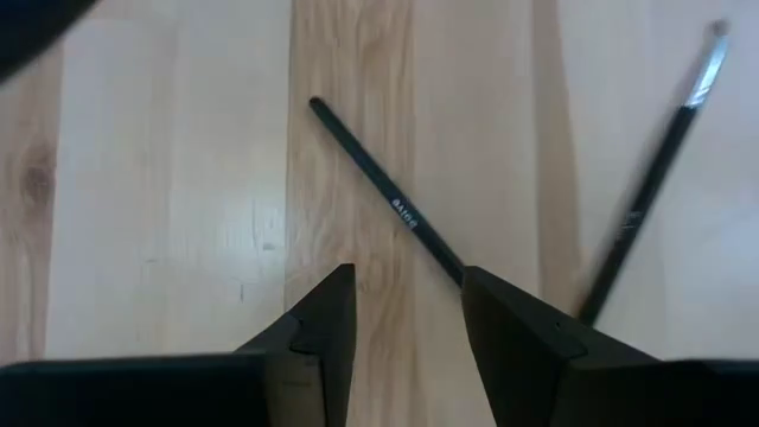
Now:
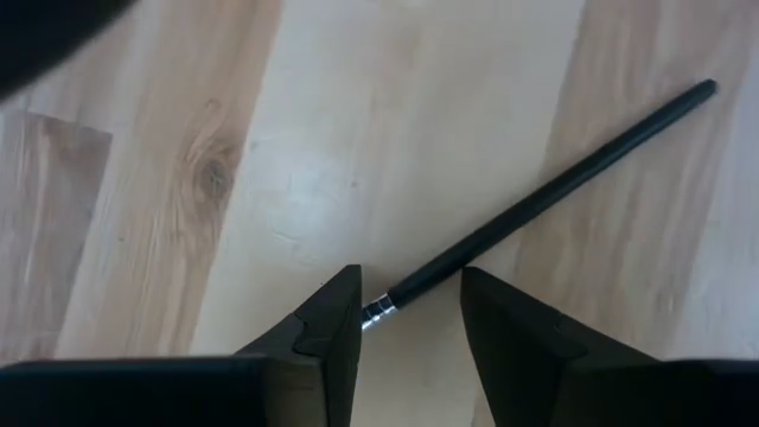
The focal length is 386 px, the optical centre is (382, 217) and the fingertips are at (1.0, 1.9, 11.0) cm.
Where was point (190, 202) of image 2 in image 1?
[21, 206]
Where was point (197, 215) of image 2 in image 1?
[29, 216]
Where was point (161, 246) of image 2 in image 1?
[4, 247]
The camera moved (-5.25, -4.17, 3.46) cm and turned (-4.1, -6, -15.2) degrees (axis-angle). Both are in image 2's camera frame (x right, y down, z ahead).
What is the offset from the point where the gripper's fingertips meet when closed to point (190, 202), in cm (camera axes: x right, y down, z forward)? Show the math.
Match in image 1: (21, 206)
Lens distortion: small
With the camera's turn undone = (21, 206) rotated by (4.1, 6, 15.2) degrees = (103, 98)
Disparity in y = 98 − 202 = -104 px
Pixels from centre = 98 − 217 = -119 px
Depth = (focal length × move down − pixels from centre × move ahead) ÷ disparity = (386 × (-4.17) − (-119) × 3.46) ÷ (-104) = (-1609.62 − (-411.74)) ÷ (-104) = -1197.88 ÷ (-104) = 11.5 cm
Right of the camera = (x − centre x) × depth ÷ focal length = (190 − 382) × 11.5 ÷ 386 = -5.7 cm
Down from the camera = (y − centre y) × depth ÷ focal length = (202 − 217) × 11.5 ÷ 386 = -0.4 cm
Offset = (right, down, depth) − fingertips = (-5.7, -0.4, 11.5) − (1.0, 1.9, 11.0) = (-6.7, -2.3, 0.5) cm
Is that point where the fingertips would close? no
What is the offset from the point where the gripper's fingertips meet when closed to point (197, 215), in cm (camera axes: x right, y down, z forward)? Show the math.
Match in image 1: (29, 216)
Lens distortion: small
With the camera's turn undone = (29, 216) rotated by (4.1, 6, 15.2) degrees = (108, 109)
Disparity in y = 109 − 215 = -106 px
Pixels from centre = 109 − 217 = -108 px
Depth = (focal length × move down − pixels from centre × move ahead) ÷ disparity = (386 × (-4.17) − (-108) × 3.46) ÷ (-106) = (-1609.62 − (-373.68)) ÷ (-106) = -1235.94 ÷ (-106) = 11.7 cm
Right of the camera = (x − centre x) × depth ÷ focal length = (197 − 382) × 11.7 ÷ 386 = -5.6 cm
Down from the camera = (y − centre y) × depth ÷ focal length = (215 − 217) × 11.7 ÷ 386 = -0.1 cm
Offset = (right, down, depth) − fingertips = (-5.6, -0.1, 11.7) − (1.0, 1.9, 11.0) = (-6.6, -2.0, 0.7) cm
Is that point where the fingertips would close? no
